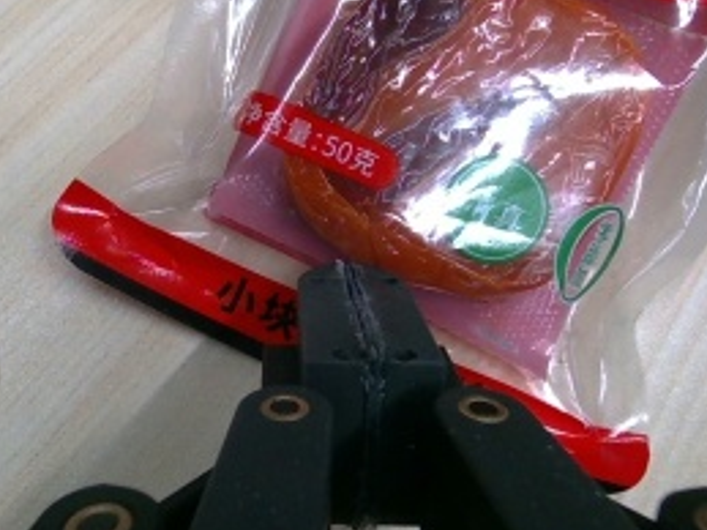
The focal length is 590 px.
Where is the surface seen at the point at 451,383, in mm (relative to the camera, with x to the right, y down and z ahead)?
(13, 16, 79)

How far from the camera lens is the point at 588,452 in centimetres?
10.2

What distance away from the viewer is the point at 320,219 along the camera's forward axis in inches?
3.58

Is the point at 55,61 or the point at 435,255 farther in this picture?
the point at 55,61

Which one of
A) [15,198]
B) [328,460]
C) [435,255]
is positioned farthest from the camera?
[15,198]

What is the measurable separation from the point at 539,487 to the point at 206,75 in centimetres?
10.6

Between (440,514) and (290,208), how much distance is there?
5.1cm

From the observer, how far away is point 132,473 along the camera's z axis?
101 mm

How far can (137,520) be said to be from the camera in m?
0.054

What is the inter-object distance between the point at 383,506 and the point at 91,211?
0.072 meters

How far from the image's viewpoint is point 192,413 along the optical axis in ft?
0.348

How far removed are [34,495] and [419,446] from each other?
0.068m

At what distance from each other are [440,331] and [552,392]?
0.116 ft

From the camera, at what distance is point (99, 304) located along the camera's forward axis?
10.8cm

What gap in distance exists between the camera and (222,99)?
126 mm

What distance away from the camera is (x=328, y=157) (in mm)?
98

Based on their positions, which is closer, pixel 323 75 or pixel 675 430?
pixel 323 75

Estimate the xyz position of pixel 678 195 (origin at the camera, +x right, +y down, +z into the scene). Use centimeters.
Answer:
(7.3, -1.6, 14.1)

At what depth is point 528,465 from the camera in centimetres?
6.2

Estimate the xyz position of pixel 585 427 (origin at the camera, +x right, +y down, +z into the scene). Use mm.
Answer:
(43, 31, 115)

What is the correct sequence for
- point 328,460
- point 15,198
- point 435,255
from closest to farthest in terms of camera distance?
point 328,460
point 435,255
point 15,198

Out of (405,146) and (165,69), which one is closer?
(405,146)
